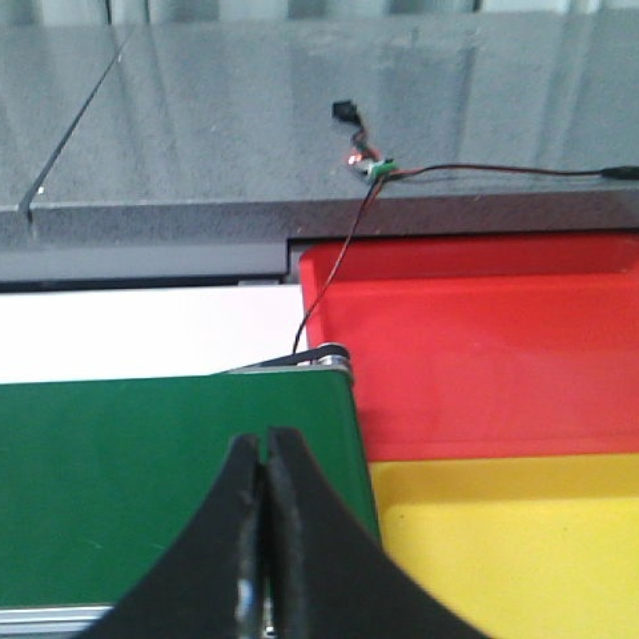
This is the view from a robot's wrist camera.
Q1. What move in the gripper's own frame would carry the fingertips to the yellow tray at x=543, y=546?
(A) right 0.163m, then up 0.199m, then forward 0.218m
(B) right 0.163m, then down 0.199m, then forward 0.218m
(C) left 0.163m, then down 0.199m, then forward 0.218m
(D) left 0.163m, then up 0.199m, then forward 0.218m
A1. B

